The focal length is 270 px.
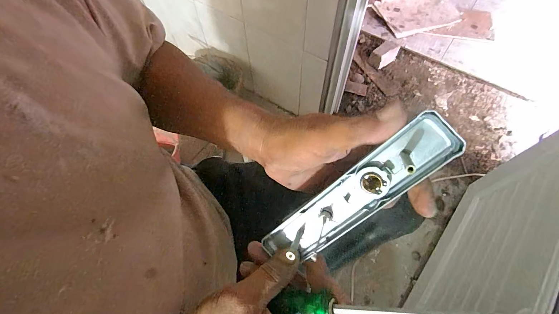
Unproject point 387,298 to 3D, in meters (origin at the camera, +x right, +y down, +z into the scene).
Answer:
(0.326, 0.430, 0.815)

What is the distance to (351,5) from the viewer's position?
29.45 inches

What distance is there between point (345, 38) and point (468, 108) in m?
0.748

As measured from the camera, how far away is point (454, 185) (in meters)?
1.030

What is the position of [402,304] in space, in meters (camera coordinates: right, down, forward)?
(0.367, 0.443, 0.804)

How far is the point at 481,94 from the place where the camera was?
1207mm

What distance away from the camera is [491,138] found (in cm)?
110.6

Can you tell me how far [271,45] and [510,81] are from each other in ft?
4.101

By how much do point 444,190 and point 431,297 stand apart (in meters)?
0.408

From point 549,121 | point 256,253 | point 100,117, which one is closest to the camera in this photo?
point 100,117

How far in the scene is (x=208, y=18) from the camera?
1057 mm

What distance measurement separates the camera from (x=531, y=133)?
109.4 centimetres

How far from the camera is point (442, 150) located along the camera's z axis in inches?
7.59

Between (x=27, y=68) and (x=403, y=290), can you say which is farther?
(x=403, y=290)

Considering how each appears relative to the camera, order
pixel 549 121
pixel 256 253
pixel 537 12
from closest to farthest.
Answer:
pixel 256 253
pixel 549 121
pixel 537 12

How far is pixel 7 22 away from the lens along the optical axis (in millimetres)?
146

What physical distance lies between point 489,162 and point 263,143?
46.12 inches

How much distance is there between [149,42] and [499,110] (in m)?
1.414

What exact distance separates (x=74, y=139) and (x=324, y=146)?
0.169 metres

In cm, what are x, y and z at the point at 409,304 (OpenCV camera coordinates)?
(38.4, 43.7, 79.5)

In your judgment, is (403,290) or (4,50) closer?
(4,50)

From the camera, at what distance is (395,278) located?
33.39 inches

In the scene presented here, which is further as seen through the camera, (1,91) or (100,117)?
(100,117)
